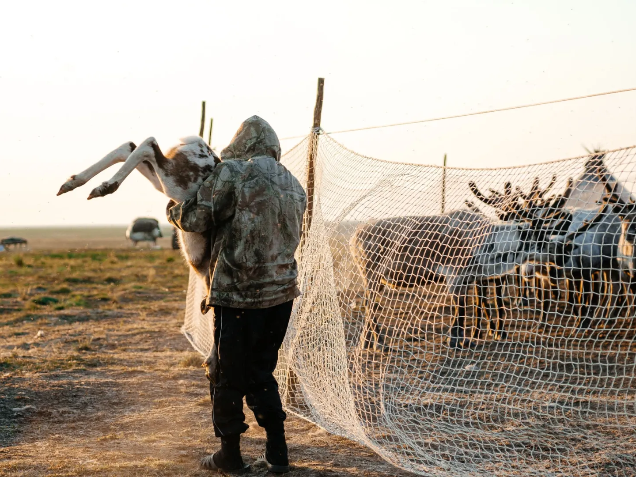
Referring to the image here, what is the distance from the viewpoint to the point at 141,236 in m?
62.3

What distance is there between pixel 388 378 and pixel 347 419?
219 cm

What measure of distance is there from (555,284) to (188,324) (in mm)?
5229

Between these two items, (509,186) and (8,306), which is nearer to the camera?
(509,186)

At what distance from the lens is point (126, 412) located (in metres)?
5.77

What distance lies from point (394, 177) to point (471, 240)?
2.47 metres

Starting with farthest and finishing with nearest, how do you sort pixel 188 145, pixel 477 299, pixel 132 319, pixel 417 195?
pixel 132 319
pixel 477 299
pixel 417 195
pixel 188 145

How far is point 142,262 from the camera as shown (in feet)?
91.6

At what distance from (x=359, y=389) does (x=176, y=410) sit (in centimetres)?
186

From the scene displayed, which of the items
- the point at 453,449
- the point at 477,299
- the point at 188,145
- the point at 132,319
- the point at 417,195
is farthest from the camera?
the point at 132,319

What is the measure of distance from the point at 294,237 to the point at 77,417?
9.52 ft

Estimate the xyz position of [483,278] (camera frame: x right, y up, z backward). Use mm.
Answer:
(2145, -525, -8788)

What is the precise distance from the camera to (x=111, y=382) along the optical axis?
6889mm

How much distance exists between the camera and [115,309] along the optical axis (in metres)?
13.2

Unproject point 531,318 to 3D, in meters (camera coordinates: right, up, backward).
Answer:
(3.11, -1.17, -9.87)

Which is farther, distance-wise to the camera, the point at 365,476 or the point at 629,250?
the point at 629,250

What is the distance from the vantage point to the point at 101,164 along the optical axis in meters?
3.74

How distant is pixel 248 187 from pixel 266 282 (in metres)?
0.56

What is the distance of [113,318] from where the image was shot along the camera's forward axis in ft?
39.1

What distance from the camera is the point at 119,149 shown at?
3858mm

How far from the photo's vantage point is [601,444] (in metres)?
4.95

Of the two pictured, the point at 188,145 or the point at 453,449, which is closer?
the point at 188,145

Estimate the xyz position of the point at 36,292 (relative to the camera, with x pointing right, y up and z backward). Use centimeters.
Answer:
(-667, -128, -1569)
